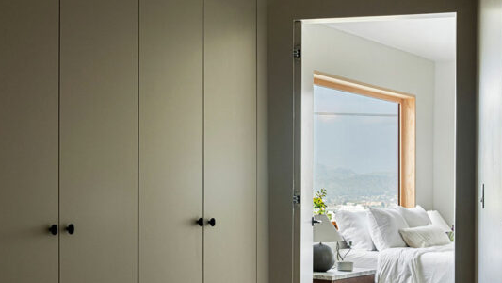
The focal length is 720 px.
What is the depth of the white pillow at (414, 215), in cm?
662.1
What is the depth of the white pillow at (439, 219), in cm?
718.0
